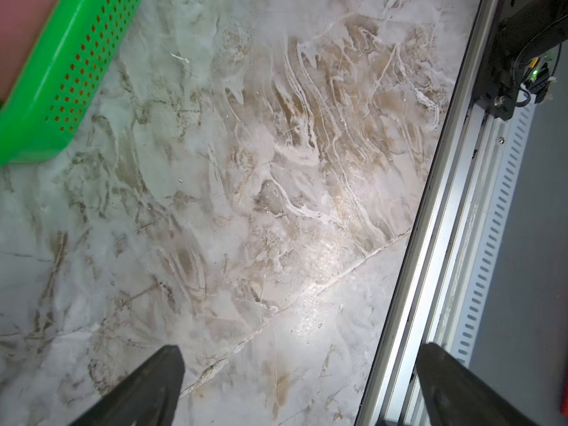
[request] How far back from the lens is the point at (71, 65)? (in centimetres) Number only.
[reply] 18.6
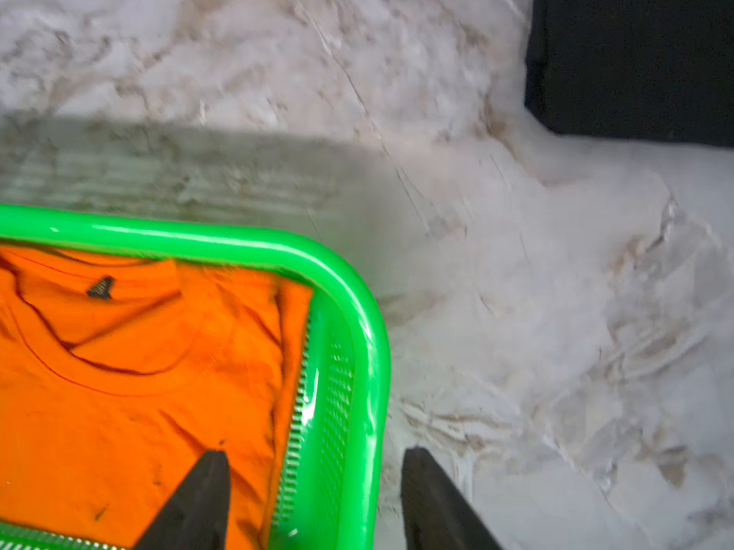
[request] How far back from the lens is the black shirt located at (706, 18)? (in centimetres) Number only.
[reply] 27.2
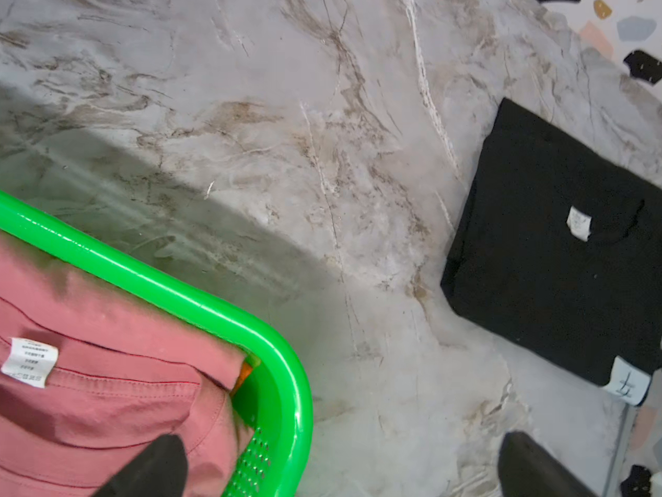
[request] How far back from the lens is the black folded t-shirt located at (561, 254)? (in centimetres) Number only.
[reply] 36.7
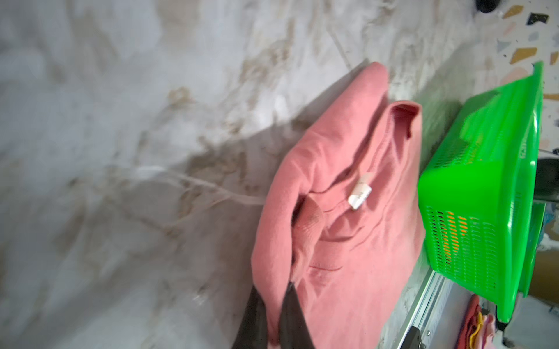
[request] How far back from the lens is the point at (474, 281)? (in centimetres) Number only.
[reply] 27.8
